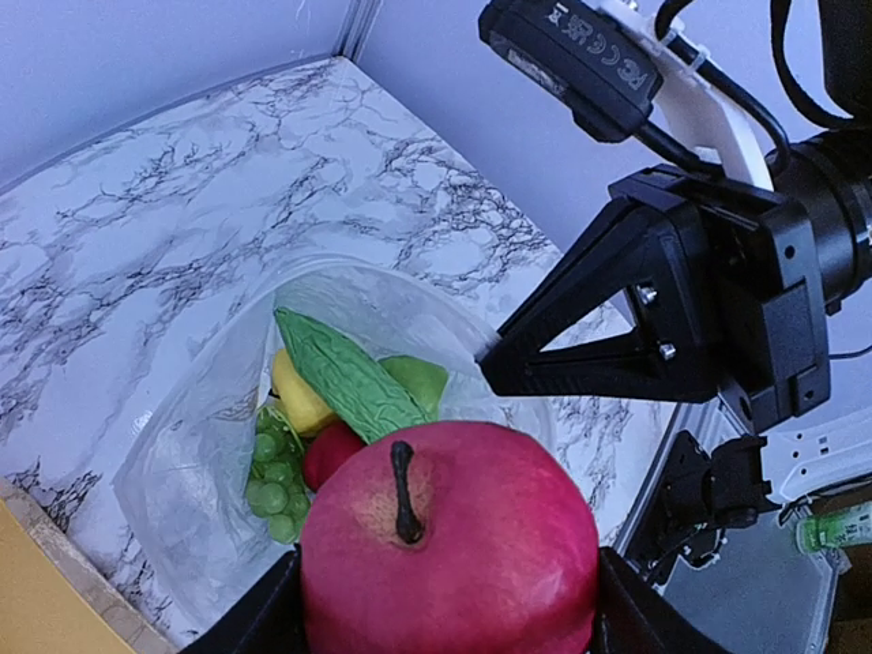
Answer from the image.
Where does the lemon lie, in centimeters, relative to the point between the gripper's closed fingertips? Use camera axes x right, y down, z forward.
(-9.0, -0.4, 19.4)
